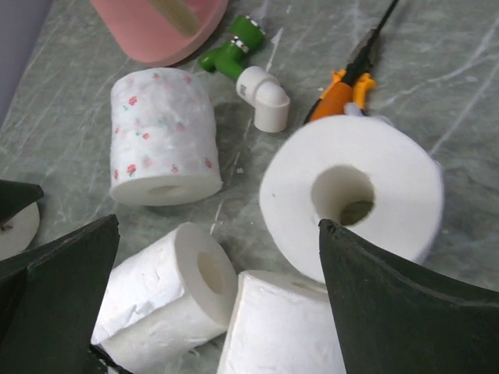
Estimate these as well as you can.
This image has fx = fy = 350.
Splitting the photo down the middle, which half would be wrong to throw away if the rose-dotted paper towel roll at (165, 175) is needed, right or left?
left
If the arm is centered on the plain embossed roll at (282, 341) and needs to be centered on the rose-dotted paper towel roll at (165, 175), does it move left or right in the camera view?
left
